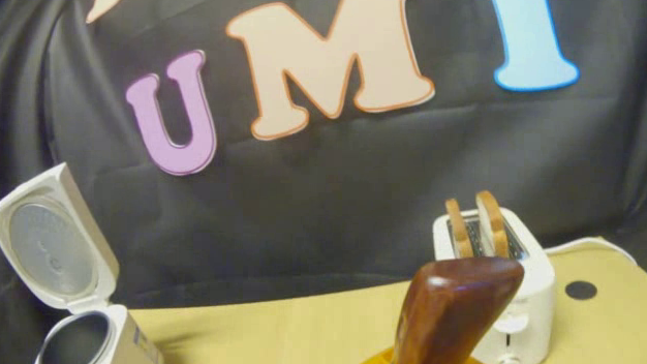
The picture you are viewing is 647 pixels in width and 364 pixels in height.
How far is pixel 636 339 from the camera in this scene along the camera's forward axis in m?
0.246

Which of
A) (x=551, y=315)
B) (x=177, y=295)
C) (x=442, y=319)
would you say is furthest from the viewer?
(x=177, y=295)

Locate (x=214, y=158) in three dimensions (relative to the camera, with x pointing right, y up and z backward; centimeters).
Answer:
(-24.3, 6.1, -70.5)

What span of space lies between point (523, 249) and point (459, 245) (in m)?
0.080

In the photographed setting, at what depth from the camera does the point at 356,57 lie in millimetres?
618

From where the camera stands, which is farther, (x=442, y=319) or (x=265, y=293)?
(x=265, y=293)

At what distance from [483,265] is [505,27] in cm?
64.3

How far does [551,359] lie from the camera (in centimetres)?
29.5

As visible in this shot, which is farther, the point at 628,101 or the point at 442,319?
the point at 628,101

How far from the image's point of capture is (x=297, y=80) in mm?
644

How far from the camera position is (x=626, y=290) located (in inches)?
13.36

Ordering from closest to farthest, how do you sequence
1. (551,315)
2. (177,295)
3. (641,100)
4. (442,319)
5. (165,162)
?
(442,319), (551,315), (641,100), (165,162), (177,295)

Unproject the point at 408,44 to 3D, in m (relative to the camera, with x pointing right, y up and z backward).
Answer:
(0.146, 0.308, -0.588)

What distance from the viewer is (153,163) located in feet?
2.369

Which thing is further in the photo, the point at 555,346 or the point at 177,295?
the point at 177,295

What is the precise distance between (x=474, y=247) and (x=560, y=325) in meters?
0.199

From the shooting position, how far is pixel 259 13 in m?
0.603

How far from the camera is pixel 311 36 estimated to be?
2.015 feet

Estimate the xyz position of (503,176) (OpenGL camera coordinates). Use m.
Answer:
(0.345, 0.018, -0.574)

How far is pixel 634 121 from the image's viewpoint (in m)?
0.451

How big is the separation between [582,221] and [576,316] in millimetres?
291

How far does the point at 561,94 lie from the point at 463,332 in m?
0.640

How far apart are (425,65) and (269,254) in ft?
1.888
